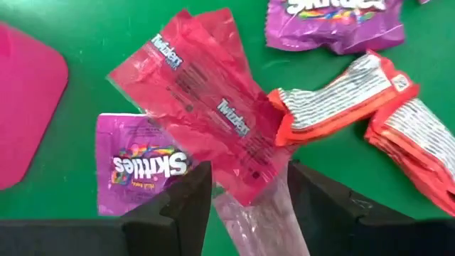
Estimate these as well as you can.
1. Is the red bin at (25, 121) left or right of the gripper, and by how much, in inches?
left by 5.7
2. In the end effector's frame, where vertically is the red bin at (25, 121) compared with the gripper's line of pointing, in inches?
up by 0.4
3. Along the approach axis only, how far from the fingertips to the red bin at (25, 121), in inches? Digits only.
1.8
